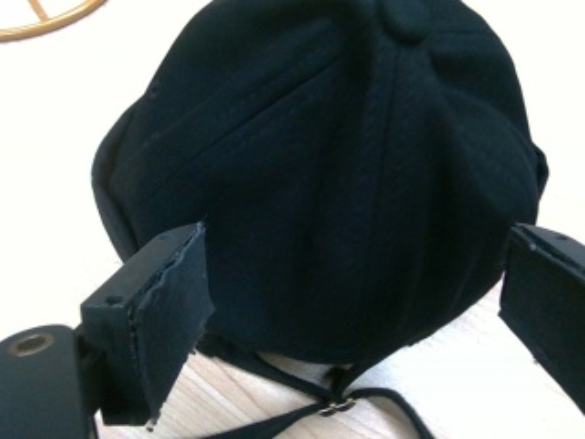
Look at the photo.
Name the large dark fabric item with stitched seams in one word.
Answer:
Cap
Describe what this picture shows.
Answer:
A black cap with a strap and a small metal buckle lies on a pale wood-grain surface between the dark jaws of a gripper, with part of a tan curved object in the top left corner.
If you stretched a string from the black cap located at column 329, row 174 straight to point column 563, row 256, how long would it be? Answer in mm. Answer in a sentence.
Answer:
The black cap located at column 329, row 174 and point column 563, row 256 are 65 millimeters apart.
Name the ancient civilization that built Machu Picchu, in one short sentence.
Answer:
The Inca civilization built Machu Picchu.
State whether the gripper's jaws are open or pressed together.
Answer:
The gripper's jaws are open.
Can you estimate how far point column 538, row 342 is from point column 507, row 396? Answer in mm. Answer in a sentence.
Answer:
distance from point column 507, row 396 to point column 538, row 342 is roughly 131 millimeters
